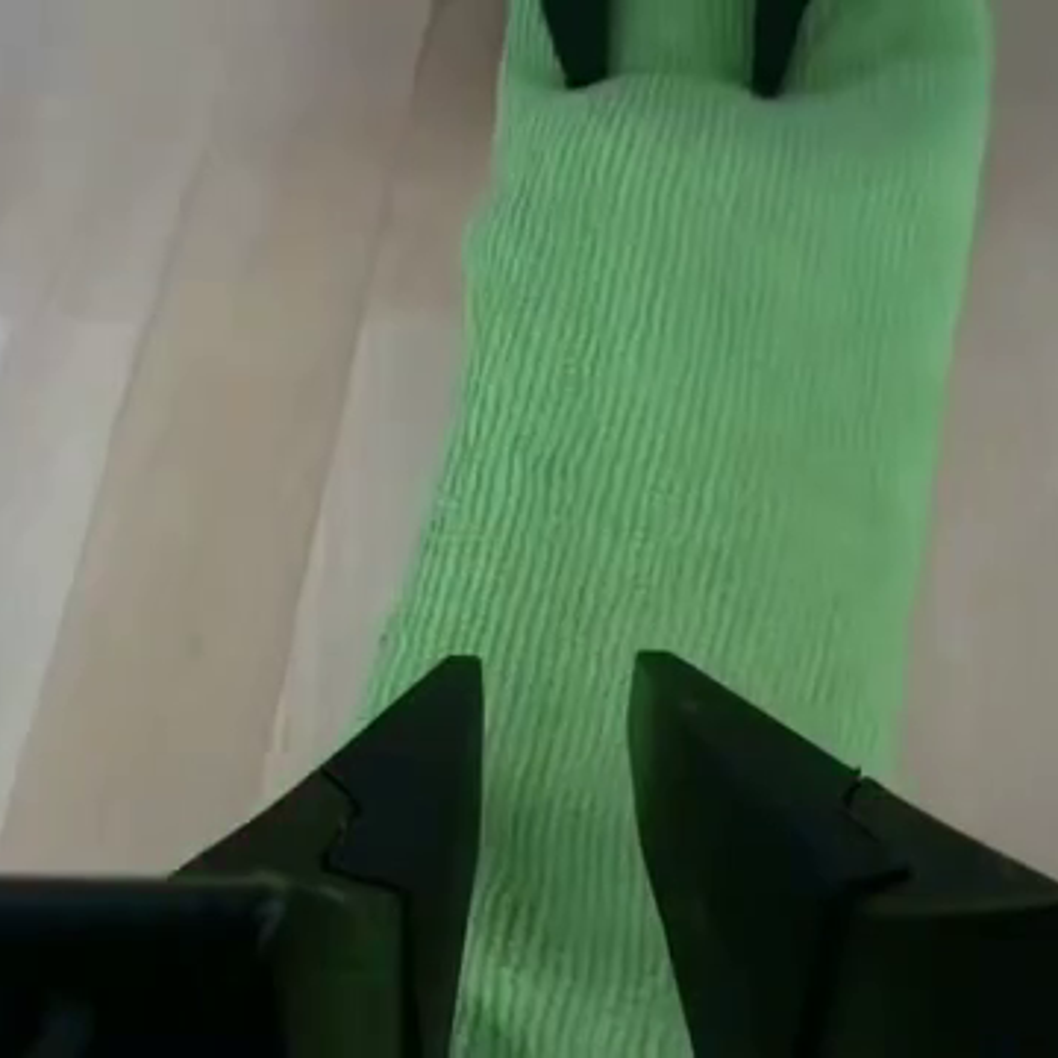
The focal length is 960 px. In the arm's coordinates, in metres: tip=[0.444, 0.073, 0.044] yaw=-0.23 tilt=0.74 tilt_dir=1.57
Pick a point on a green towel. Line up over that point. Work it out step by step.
Green towel: at (718, 239)
Spot straight below the gripper: (579, 735)
Gap right in the picture ≈ 0.025 m
Gap up in the picture ≈ 0.080 m
Picture right, in the arm's axes = (cos(yaw), sin(yaw)) = (cos(-0.23), sin(-0.23)) = (0.974, -0.228)
Picture up, in the arm's axes = (-sin(yaw), cos(yaw)) = (0.228, 0.974)
Move = gap right × picture right + gap up × picture up = 0.025 × (0.974, -0.228) + 0.080 × (0.228, 0.974) = (0.043, 0.072) m
New position = tip + move = (0.444, 0.073) + (0.043, 0.072) = (0.487, 0.145) m
Length of the move = √(0.043² + 0.072²) = 0.084 m
Lined up already (within 0.02 m)? 0.084 ≥ 0.02, so no
